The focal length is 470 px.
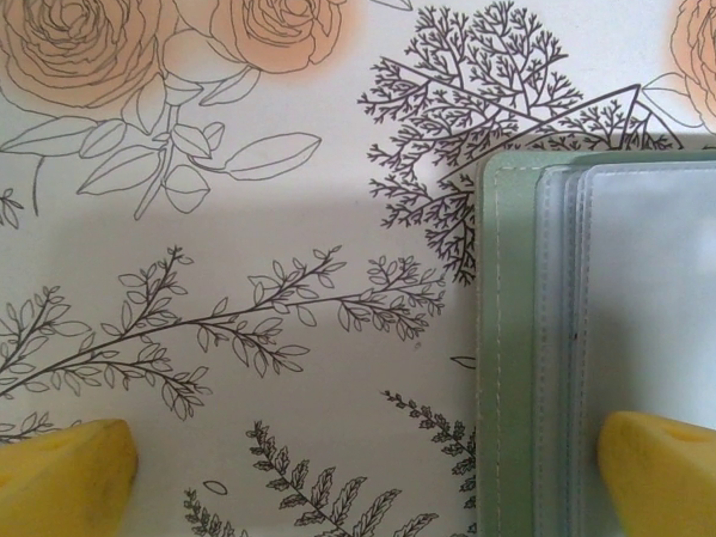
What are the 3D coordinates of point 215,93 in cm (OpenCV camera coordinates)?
(-2.9, -3.6, 9.6)

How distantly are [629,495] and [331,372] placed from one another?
0.060 meters

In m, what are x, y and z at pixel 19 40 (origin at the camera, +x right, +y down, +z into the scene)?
(-0.068, -0.046, 0.093)

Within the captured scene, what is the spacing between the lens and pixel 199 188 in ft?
0.315

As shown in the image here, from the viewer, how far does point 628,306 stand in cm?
8.9

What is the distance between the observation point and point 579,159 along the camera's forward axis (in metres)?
0.086

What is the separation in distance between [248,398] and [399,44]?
8.1 centimetres

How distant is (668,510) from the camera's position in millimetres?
73

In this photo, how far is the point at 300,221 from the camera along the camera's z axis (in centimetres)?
9.7

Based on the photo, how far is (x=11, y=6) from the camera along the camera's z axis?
0.093m

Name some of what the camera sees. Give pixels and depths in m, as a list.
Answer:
- worktop (208,219): 0.096 m

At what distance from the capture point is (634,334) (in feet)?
0.294

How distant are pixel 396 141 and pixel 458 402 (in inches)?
2.26

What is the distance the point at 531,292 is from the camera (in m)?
0.089
